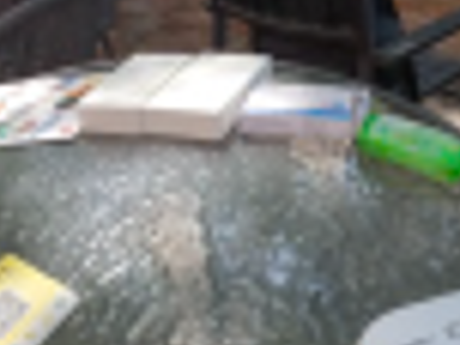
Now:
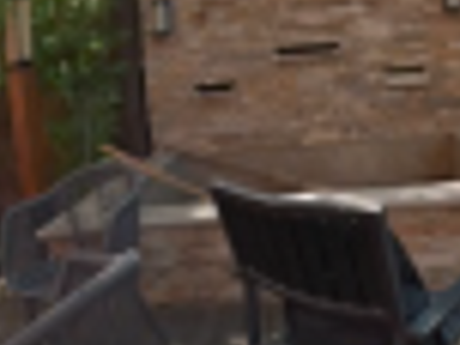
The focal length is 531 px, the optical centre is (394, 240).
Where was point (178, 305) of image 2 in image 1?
hidden
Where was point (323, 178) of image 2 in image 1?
out of view
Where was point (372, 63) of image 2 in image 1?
out of view
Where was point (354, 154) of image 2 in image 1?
out of view
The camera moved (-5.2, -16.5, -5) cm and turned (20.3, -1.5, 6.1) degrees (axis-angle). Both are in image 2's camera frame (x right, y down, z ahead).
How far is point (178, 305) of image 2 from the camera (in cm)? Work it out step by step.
Same point in image 1: hidden, so can't triangulate
Depth by eye ≈ 238.1 cm
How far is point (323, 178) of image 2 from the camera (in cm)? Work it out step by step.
Same point in image 1: out of view, so can't triangulate
Depth by eye ≈ 403.1 cm
